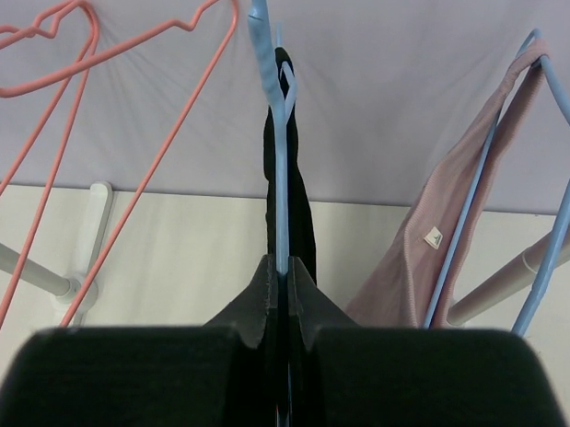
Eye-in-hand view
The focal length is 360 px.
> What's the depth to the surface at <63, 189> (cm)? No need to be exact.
63 centimeters
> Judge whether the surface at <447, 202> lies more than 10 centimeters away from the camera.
Yes
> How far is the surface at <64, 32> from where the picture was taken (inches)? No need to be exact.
13 inches
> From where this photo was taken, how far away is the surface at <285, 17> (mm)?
312 millimeters
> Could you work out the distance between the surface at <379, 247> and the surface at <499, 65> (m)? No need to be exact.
0.30 meters
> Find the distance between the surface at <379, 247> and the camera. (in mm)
556 millimeters
